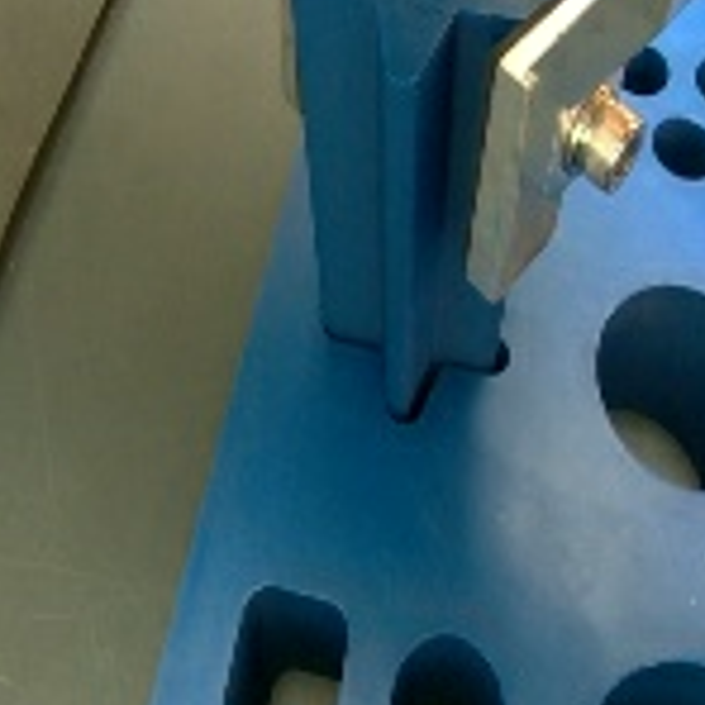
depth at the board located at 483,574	166 millimetres
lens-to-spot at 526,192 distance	116 millimetres
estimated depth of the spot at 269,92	299 millimetres
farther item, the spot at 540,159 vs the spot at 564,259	the spot at 564,259
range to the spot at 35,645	216 millimetres
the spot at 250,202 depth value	277 millimetres
